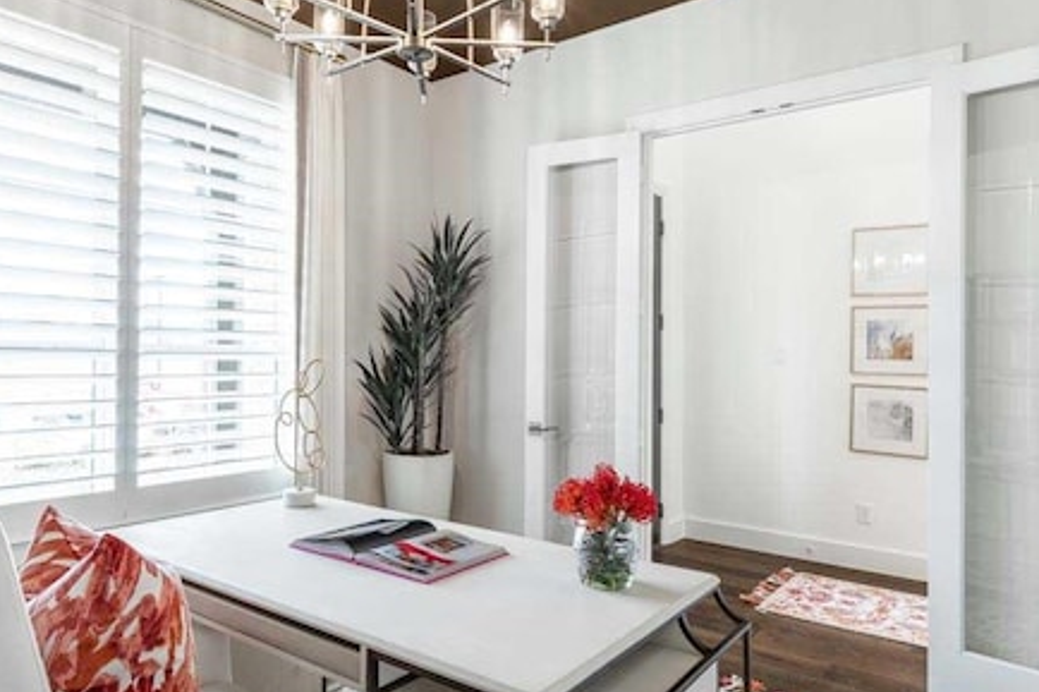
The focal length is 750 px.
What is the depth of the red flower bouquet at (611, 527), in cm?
163.3
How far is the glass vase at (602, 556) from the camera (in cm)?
165.3
